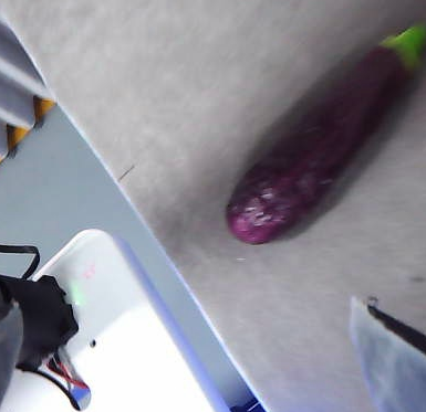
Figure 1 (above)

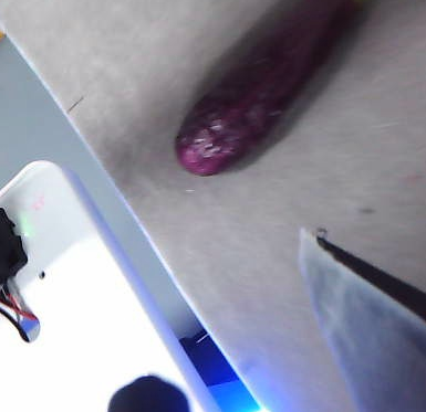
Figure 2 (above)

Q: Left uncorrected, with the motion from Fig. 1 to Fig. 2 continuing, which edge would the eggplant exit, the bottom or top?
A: Top.
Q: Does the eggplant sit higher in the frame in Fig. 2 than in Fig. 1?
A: Yes.
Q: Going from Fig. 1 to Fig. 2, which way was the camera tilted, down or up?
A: Down.
